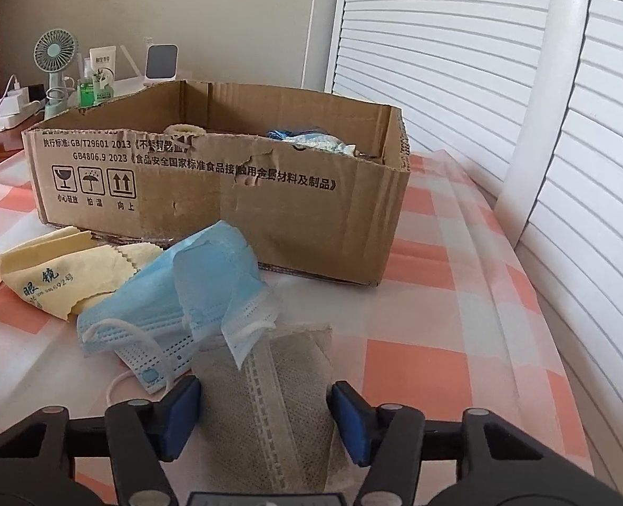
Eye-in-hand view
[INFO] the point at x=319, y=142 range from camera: 0.364 meters.
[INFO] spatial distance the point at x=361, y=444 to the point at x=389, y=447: 0.015 meters.
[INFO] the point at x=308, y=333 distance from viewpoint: 0.131 meters.
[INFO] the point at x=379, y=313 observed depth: 0.218 meters.
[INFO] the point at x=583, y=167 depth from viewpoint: 0.288 meters.
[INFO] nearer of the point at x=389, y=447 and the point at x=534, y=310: The point at x=389, y=447.
